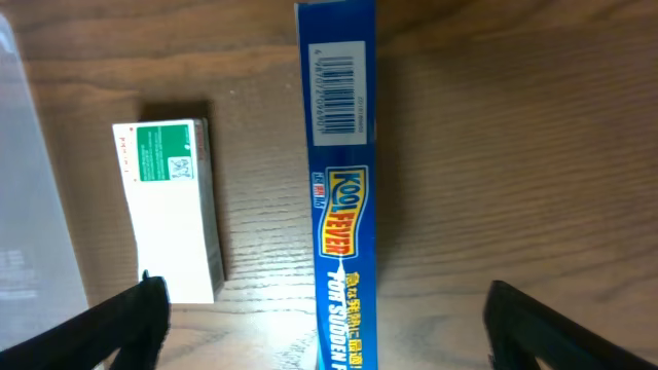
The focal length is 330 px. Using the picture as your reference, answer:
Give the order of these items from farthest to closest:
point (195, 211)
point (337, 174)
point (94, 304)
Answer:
point (94, 304), point (195, 211), point (337, 174)

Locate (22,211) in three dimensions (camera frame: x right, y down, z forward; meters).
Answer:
(-0.225, 0.021, 0.245)

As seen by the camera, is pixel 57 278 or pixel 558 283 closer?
pixel 558 283

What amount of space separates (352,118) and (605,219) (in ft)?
0.67

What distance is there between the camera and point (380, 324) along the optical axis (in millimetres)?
240

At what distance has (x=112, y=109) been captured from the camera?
0.22 m

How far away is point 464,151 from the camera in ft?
0.69

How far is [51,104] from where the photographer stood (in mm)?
227

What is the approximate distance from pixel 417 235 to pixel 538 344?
15.2cm

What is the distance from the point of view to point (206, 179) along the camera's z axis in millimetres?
215

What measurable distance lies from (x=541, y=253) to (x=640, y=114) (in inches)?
3.98

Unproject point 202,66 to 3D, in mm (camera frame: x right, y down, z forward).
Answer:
(-80, -76, 214)

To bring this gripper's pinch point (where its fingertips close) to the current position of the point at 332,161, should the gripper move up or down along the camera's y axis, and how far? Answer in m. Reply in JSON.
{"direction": "up", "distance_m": 0.042}

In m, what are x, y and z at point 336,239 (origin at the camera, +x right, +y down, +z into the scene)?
(0.004, 0.020, 0.120)

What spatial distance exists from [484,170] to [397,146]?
5.8 cm

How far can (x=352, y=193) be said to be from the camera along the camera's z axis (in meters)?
0.12

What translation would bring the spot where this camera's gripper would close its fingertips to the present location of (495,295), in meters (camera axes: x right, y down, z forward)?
(0.047, -0.004, -0.003)

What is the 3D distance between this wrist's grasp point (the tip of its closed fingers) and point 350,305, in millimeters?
34

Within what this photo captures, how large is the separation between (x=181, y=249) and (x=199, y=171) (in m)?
0.05

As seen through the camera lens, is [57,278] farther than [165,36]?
Yes

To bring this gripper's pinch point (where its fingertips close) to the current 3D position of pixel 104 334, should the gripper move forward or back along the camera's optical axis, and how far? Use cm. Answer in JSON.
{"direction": "back", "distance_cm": 2.6}

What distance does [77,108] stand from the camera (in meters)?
0.23

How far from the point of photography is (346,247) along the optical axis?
120mm

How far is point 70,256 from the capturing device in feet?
0.82

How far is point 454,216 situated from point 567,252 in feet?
0.26

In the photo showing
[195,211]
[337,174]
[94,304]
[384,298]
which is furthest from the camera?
[94,304]

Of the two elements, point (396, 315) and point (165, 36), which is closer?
point (165, 36)
